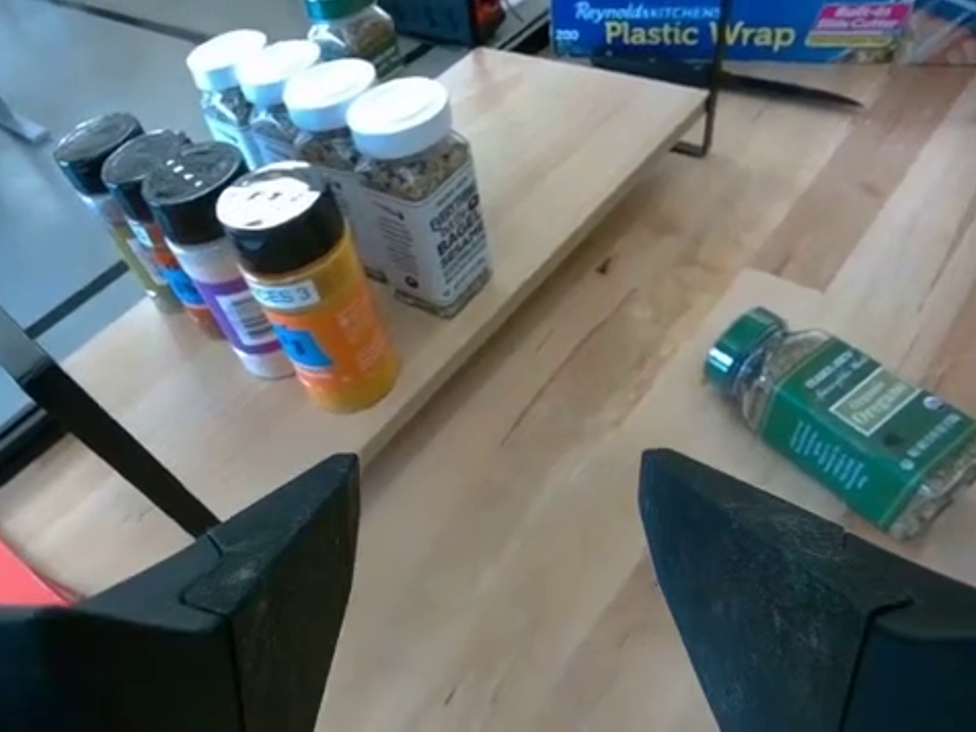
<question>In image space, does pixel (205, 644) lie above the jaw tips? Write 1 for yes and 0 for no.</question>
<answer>0.</answer>
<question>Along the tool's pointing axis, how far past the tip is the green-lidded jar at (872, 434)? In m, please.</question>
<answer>Approximately 0.139 m.</answer>
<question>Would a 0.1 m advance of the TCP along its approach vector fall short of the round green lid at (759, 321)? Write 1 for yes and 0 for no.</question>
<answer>1</answer>
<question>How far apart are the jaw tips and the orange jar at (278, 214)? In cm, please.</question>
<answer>16.5 cm away.</answer>
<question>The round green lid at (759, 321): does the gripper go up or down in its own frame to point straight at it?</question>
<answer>In the gripper's own frame, pointing straight at the round green lid at (759, 321) requires the gripper to move down.</answer>
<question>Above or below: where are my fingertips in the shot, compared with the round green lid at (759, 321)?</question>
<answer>In the shot, the fingertips are below the round green lid at (759, 321).</answer>
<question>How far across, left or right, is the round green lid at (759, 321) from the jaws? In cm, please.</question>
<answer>14.2 cm to the right.</answer>
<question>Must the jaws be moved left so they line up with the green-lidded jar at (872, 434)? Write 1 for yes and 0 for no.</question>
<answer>0</answer>
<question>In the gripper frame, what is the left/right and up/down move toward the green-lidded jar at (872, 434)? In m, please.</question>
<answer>Move 0.162 m to the right and 0.058 m down.</answer>
